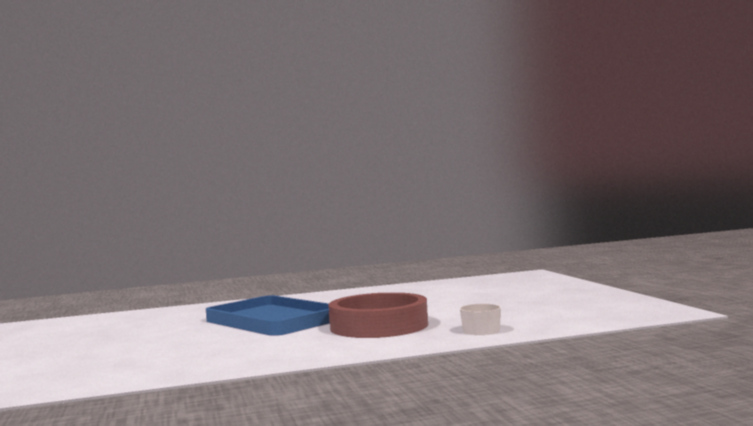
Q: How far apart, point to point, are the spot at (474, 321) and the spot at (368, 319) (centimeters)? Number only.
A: 9.1
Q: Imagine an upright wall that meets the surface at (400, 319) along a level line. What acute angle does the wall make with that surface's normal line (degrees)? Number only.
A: 90
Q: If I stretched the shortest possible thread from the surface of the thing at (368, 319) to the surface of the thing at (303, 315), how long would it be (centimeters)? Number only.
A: 0.5
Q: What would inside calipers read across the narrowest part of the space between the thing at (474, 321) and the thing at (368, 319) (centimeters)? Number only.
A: 3.5
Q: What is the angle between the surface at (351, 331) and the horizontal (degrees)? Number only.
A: 90
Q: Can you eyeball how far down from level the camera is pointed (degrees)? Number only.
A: 3
